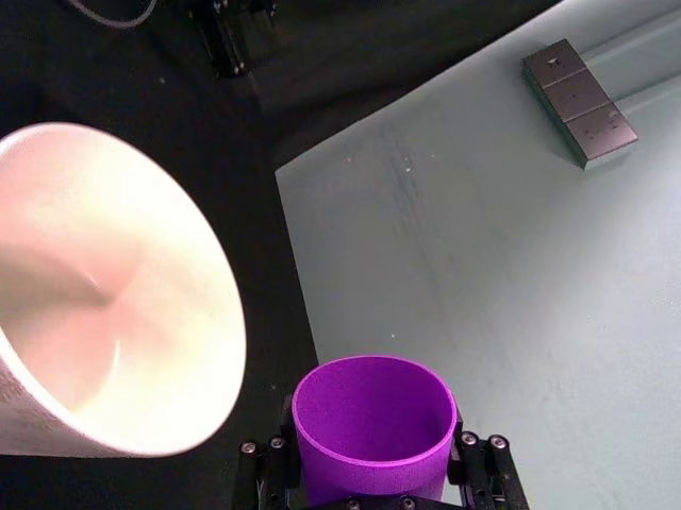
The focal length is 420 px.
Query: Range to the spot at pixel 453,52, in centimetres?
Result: 82.7 cm
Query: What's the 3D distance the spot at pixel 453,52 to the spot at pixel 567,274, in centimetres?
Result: 48.1 cm
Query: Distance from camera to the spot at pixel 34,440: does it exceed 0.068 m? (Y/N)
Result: Y
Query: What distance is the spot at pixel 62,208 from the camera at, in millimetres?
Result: 188 mm
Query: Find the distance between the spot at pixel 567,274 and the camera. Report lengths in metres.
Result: 0.703 m
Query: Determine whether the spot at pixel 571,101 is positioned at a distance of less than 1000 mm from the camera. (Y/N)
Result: Y
